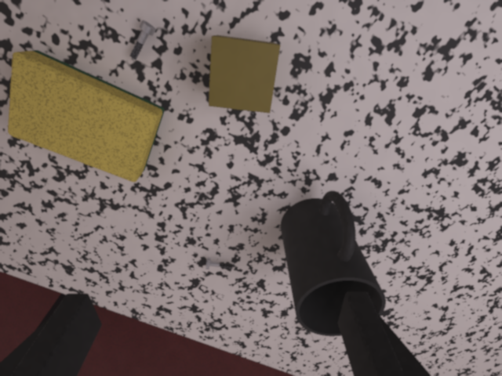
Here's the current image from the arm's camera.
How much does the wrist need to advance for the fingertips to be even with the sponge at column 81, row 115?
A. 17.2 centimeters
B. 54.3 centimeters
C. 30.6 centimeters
A
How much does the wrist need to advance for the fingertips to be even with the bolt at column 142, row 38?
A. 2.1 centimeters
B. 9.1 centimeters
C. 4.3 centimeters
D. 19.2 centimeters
D
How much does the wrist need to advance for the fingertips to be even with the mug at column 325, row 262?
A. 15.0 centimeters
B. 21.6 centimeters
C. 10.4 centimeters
C
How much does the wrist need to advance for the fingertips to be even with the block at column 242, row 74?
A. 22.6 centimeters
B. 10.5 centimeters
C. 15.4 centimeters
C
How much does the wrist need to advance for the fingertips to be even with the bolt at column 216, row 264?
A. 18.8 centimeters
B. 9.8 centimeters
A
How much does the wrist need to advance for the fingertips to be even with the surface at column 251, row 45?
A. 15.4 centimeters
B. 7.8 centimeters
A
